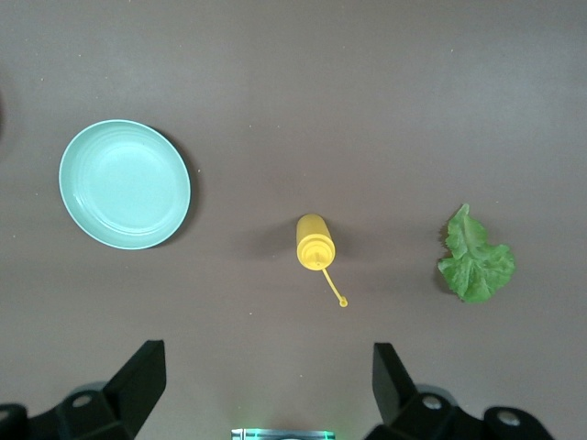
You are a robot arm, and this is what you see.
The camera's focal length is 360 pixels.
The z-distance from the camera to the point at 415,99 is 0.532 meters.
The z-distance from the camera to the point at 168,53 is 0.516 meters.
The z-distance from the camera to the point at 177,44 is 0.513 meters.
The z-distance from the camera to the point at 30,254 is 0.587 meters.
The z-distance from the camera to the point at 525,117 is 0.538 meters.
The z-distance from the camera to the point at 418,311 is 0.613 meters.
